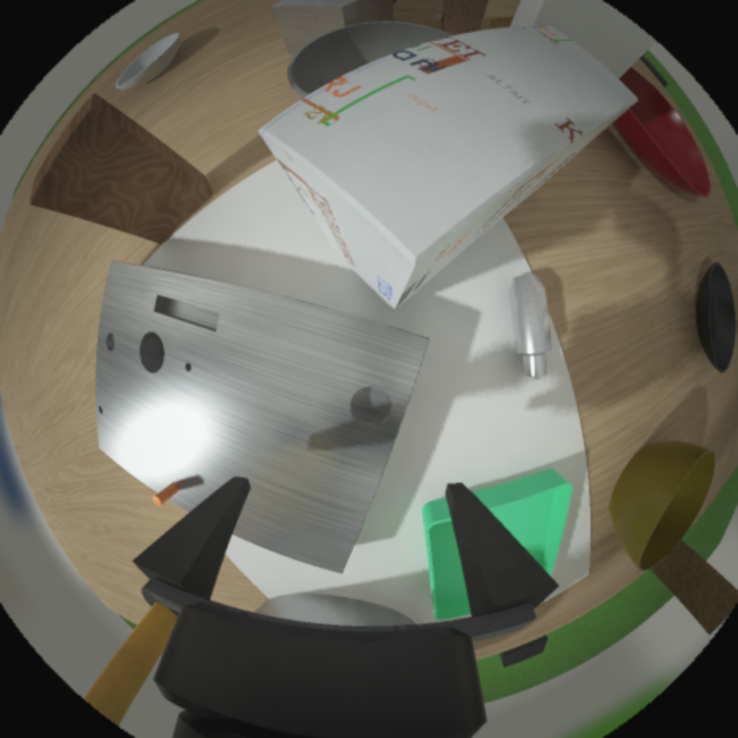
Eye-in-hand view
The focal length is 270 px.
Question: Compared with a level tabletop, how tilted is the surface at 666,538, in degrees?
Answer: Roughly 85 deg.

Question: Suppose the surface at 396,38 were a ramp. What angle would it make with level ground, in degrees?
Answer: Roughly 73 deg.

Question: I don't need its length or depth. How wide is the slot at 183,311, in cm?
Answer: Roughly 1.0 cm.

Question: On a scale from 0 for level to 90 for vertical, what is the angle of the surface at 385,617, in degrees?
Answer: Roughly 75 deg.

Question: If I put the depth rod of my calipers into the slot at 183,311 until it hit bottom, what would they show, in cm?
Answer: Roughly 0.9 cm.

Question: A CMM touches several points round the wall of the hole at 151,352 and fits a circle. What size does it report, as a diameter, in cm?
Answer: Roughly 2.3 cm.

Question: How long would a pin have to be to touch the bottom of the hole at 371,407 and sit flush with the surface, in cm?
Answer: Roughly 0.6 cm.

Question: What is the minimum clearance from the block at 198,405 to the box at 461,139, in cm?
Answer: Roughly 0.8 cm.

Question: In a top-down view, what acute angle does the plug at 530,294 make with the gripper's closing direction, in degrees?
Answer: Roughly 81 deg.

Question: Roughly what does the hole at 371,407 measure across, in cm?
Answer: Roughly 1.8 cm.

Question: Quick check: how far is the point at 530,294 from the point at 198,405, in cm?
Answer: Roughly 16.9 cm.

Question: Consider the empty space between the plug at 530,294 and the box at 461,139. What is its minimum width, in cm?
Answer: Roughly 2.6 cm.

